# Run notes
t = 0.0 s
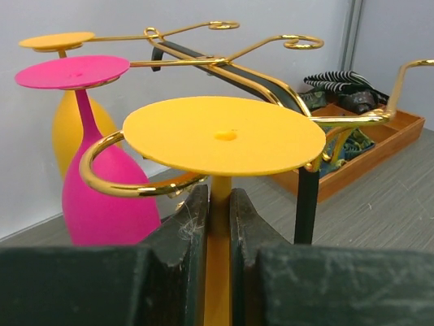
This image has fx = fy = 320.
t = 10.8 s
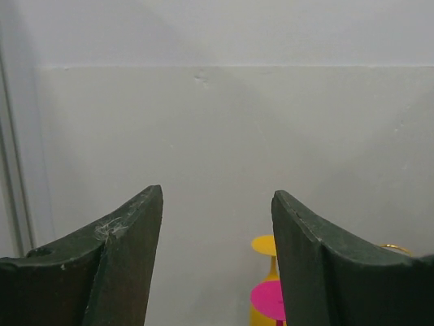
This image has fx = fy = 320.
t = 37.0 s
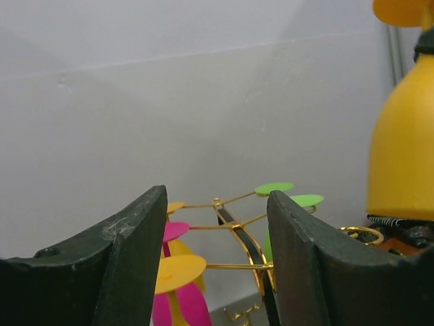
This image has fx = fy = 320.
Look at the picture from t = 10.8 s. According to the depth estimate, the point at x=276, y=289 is four hundred eight millimetres from the camera.
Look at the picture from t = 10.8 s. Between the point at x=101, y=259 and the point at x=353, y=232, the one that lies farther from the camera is the point at x=353, y=232.
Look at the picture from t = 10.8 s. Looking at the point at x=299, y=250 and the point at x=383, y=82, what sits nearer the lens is the point at x=299, y=250.
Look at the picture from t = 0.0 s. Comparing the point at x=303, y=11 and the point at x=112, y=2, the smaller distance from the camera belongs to the point at x=112, y=2.
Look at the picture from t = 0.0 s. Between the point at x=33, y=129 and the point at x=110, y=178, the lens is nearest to the point at x=110, y=178.
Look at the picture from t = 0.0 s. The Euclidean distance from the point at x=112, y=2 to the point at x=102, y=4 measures sixteen millimetres.
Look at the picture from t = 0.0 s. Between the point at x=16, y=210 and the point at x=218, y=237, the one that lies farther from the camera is the point at x=16, y=210.
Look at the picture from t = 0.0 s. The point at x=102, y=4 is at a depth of four hundred sixty-one millimetres.
